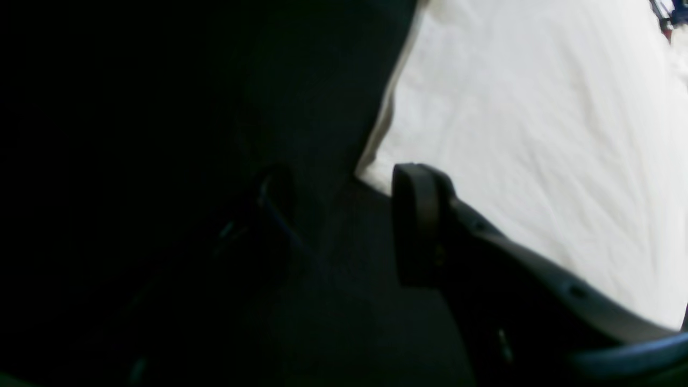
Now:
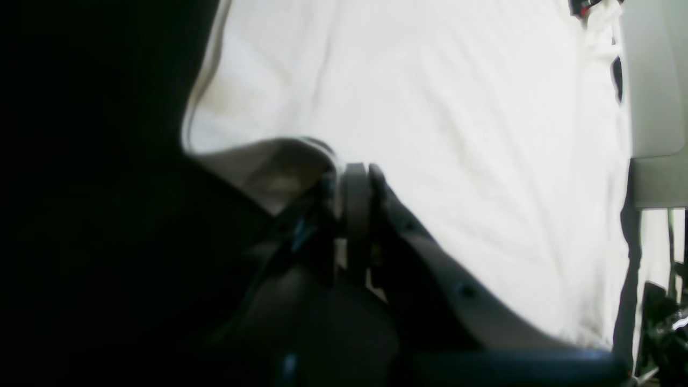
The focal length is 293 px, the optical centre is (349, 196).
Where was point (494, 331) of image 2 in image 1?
on the gripper
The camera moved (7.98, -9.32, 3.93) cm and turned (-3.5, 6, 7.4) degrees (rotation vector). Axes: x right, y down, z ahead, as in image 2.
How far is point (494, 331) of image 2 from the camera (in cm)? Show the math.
In image 1: it moves with the camera, so can't triangulate
Estimated depth ≈ 5.5 cm
